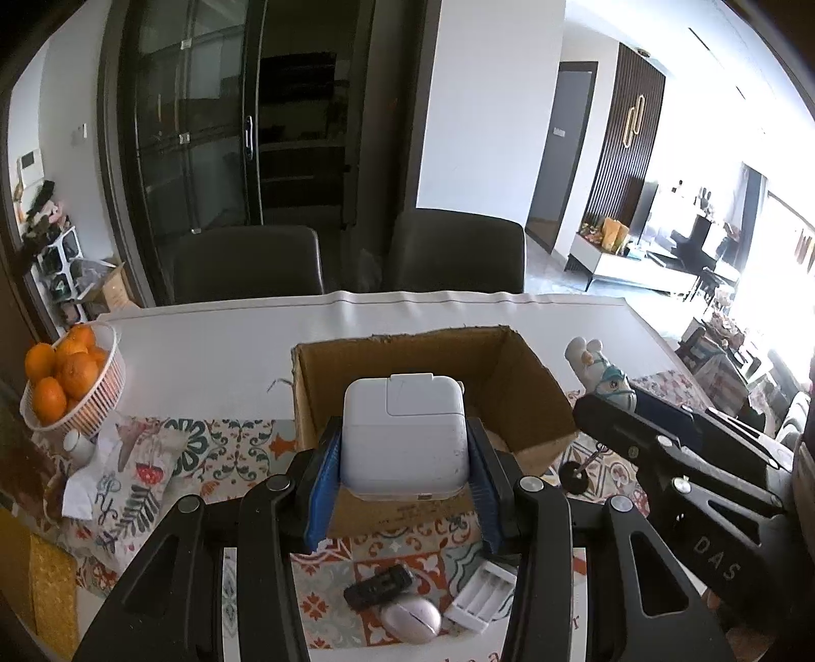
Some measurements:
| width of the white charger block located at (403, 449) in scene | 4.2 cm |
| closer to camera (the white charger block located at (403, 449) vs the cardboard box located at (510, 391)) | The white charger block |
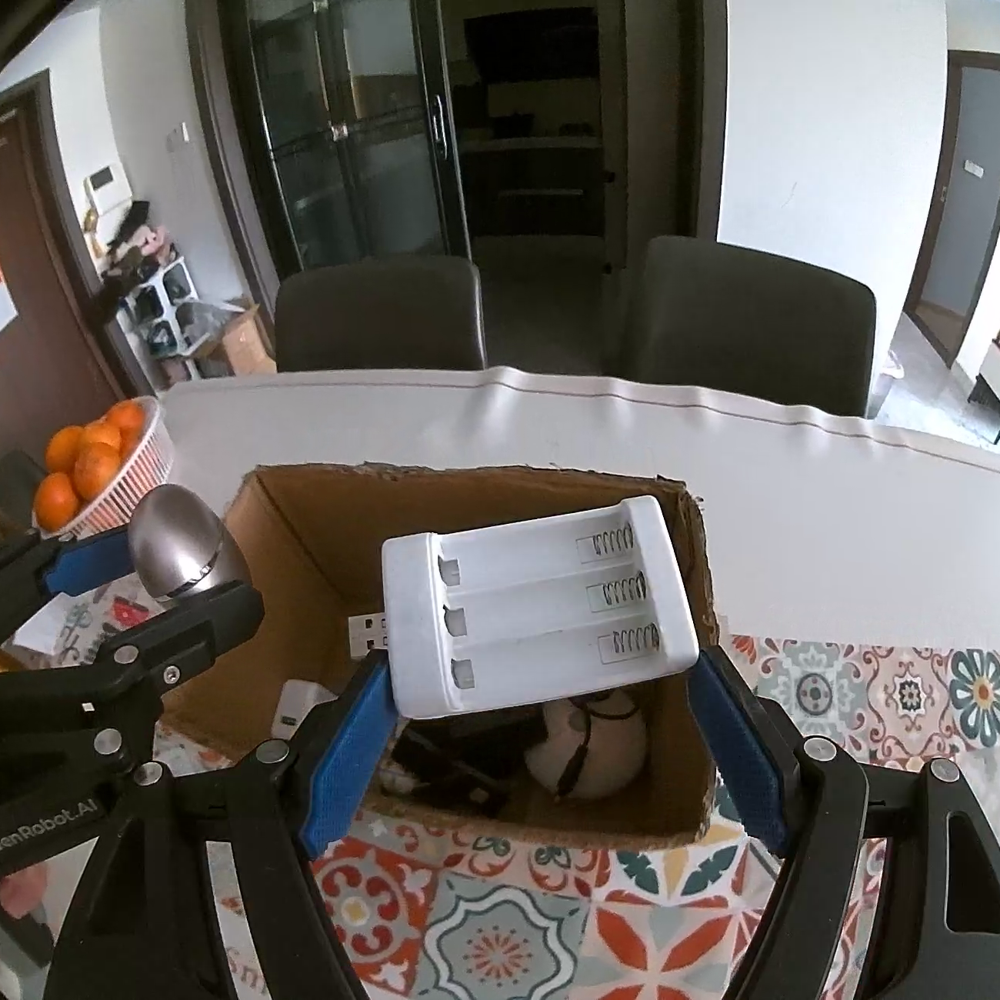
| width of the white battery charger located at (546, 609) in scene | 4.6 cm |
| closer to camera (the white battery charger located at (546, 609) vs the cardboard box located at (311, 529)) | The white battery charger |
